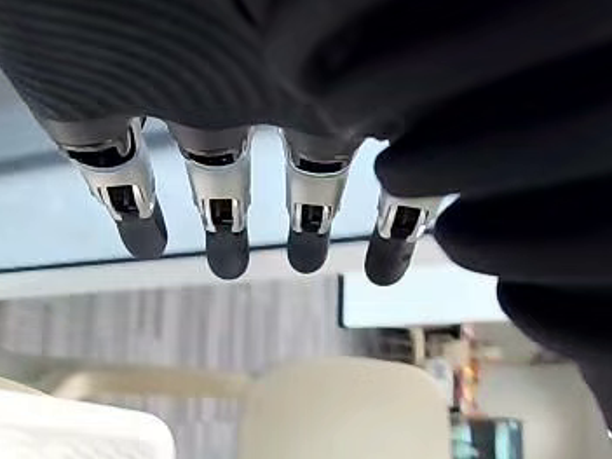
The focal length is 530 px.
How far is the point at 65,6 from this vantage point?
0.292 feet

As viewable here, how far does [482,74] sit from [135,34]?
0.06 metres

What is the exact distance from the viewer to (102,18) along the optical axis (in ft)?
0.30

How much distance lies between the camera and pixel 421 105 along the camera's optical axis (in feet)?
0.26

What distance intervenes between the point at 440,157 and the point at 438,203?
76 millimetres

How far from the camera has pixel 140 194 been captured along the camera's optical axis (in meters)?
0.17

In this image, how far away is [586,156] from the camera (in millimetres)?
76

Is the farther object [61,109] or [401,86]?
[61,109]

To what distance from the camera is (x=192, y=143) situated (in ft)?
0.49

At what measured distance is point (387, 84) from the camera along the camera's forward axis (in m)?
0.09

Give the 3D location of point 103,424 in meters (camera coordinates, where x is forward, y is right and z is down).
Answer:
(0.351, -0.137, 0.133)

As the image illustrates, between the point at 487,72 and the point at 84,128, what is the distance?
9.1 cm

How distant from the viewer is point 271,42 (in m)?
0.09

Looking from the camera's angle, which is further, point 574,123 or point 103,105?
point 103,105

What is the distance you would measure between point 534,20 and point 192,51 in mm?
55

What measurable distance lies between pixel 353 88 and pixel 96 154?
0.08m

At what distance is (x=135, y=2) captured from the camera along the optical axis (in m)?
0.09

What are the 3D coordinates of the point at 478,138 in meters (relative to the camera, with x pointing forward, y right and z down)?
(0.077, 0.025, -0.013)

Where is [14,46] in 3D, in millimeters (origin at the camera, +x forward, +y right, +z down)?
(99, -49, -30)

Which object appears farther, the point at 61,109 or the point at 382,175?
the point at 61,109
